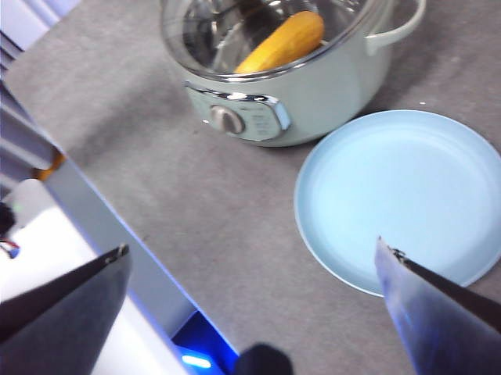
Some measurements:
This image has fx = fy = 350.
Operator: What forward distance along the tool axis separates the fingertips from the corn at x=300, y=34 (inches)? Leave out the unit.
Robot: 12.6
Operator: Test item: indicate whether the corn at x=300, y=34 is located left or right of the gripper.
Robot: right
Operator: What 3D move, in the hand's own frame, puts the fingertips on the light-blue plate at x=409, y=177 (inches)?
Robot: right by 6.3; down by 2.1; forward by 9.1
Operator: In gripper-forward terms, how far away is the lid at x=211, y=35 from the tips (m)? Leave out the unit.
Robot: 0.359
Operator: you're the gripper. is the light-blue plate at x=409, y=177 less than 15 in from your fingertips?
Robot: Yes.
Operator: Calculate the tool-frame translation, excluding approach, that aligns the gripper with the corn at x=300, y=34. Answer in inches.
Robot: right by 2.0; up by 3.5
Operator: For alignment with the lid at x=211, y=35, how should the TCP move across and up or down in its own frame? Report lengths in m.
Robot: left by 0.055; up by 0.088
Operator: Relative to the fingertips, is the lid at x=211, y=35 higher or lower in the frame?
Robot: Higher.
